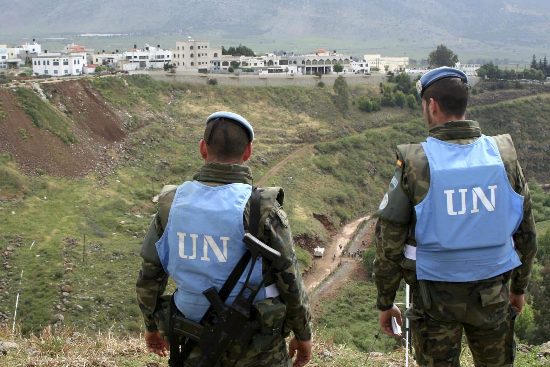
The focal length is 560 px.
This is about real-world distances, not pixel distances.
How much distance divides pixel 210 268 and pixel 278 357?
0.57 metres

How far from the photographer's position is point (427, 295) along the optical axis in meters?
2.85

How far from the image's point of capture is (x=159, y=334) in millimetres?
3091

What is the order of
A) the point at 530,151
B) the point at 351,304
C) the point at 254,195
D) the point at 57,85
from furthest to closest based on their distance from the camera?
the point at 530,151 → the point at 57,85 → the point at 351,304 → the point at 254,195

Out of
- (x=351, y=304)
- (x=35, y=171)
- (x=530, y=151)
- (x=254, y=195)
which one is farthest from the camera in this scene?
(x=530, y=151)

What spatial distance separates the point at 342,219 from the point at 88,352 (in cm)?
2685

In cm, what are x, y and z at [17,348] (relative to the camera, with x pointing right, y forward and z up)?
(-213, 466, -137)

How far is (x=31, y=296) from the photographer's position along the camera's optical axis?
1450 centimetres

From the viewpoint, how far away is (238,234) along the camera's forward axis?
8.71 ft

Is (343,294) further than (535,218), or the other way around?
(535,218)

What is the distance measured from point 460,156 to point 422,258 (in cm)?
56

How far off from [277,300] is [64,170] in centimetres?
2324

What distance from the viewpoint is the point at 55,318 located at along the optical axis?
13628mm

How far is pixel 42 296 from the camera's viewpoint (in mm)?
14643

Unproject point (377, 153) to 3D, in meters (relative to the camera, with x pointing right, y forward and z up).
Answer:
(6.99, 38.53, 2.03)

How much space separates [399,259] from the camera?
296 cm

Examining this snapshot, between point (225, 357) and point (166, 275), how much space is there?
1.83ft

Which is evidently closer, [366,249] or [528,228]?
[528,228]

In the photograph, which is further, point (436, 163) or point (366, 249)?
point (366, 249)

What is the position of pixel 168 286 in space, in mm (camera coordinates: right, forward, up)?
(-2958, 15622, -2857)

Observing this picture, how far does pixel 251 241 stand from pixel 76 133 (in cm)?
2732

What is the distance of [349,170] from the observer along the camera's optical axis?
35991 mm

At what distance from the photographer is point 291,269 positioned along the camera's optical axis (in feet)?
8.92
